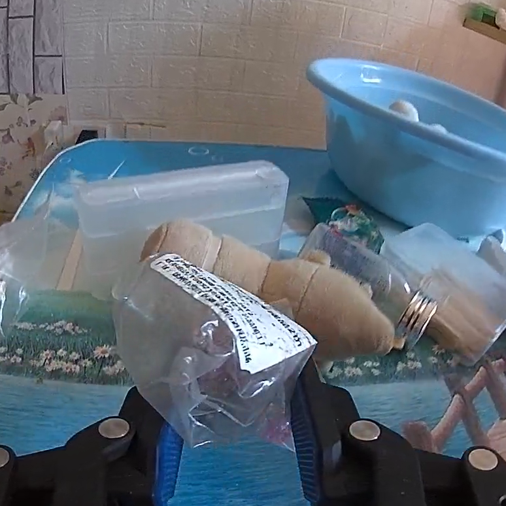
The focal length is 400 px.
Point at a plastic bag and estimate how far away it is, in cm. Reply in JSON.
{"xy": [217, 359], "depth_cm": 8.3}
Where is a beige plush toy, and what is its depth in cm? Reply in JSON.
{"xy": [329, 303], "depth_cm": 16.3}
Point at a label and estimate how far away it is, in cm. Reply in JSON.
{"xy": [267, 338], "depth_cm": 9.1}
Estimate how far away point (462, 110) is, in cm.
38.8
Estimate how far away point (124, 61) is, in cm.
76.4
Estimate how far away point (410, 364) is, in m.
0.197
